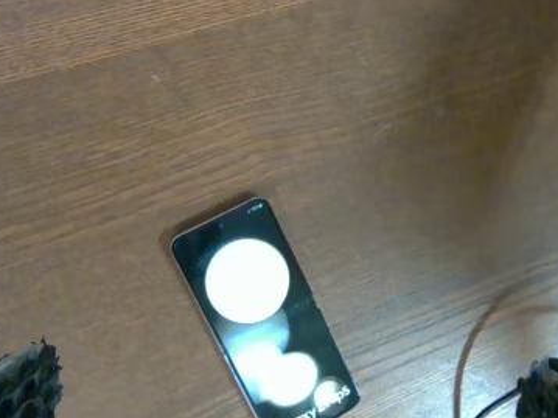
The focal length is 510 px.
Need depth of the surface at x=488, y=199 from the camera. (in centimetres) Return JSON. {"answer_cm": 38.8}
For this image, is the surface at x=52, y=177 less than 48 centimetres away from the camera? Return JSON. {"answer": true}
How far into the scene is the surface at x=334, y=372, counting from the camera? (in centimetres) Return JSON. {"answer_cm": 35.2}
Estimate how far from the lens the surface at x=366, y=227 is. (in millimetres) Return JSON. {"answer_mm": 364}
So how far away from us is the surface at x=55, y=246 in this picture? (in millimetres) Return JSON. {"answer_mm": 318}
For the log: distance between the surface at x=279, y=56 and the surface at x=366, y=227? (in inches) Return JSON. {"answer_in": 5.3}
